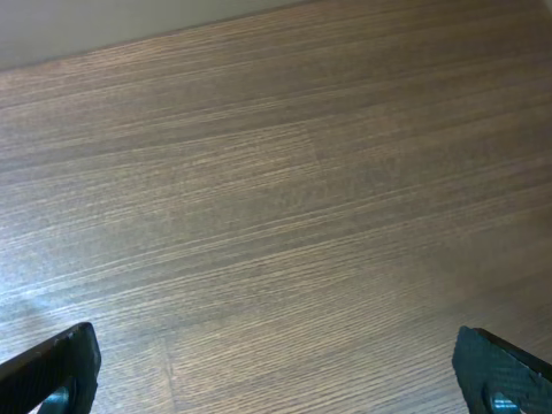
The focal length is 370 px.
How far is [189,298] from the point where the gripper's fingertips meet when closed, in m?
0.231

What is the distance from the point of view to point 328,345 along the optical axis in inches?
11.88

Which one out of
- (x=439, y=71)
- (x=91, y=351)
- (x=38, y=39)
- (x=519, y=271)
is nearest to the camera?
(x=91, y=351)

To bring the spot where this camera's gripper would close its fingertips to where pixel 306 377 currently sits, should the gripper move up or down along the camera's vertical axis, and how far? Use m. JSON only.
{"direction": "down", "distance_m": 0.101}

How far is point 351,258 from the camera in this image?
32.5cm

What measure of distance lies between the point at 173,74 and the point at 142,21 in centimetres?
5.9

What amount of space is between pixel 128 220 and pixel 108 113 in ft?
0.363

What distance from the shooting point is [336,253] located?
12.83 inches

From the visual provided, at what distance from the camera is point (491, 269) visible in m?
0.327

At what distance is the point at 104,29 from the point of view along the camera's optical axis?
365mm

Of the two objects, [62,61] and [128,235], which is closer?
[128,235]

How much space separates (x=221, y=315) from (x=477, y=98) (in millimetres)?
336

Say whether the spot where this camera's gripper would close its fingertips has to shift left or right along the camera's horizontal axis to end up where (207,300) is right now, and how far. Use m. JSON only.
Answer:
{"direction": "left", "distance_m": 0.059}

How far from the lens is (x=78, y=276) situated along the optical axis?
0.312 m

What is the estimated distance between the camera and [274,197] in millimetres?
340

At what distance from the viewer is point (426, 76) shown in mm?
388

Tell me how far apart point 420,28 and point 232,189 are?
0.279 meters

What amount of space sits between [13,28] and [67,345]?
365 mm

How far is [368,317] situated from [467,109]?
23.8 cm

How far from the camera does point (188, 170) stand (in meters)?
0.345

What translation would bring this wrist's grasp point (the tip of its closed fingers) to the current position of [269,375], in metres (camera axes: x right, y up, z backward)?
(-0.007, -0.098, -0.199)

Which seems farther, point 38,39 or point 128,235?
point 38,39

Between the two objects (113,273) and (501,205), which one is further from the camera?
(501,205)

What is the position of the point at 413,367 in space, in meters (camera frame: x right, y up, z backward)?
(0.112, -0.131, -0.299)

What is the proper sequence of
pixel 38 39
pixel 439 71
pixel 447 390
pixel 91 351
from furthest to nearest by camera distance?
1. pixel 439 71
2. pixel 38 39
3. pixel 447 390
4. pixel 91 351

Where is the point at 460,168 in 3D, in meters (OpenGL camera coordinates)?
(0.180, 0.037, -0.356)

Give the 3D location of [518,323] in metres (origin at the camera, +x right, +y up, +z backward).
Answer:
(0.209, -0.101, -0.313)
